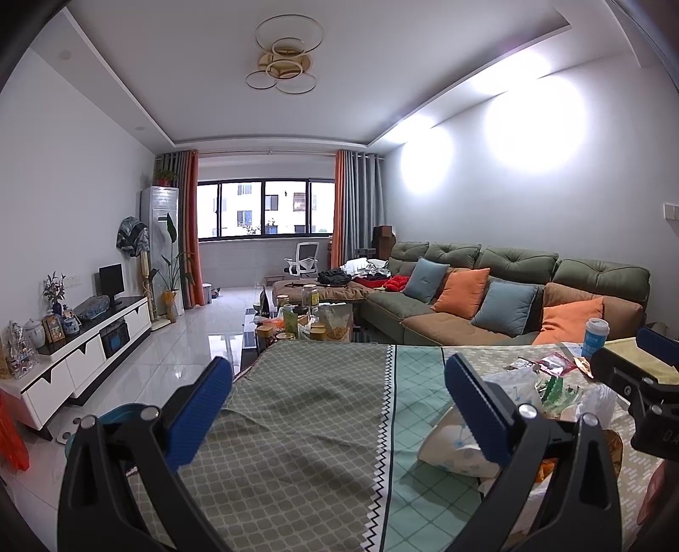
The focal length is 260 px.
depth of the paper cup seen at (446, 442)
=> 0.6 ft
What's the distance from my viewpoint to the spot at (440, 296)?
=> 6.4 ft
Depth estimate for the spot at (250, 232), please.
=> 14.5 ft
Is the spot at (357, 225) located more distant from the camera compared to the spot at (447, 215)? Reply YES or NO.
=> YES
At what distance from the camera does the spot at (456, 176) appear?
=> 7.8 ft
Give me the range from the camera to the spot at (409, 114).
=> 7.8 ft
In this picture, how far from the camera is the spot at (394, 234)?
=> 11.9 ft
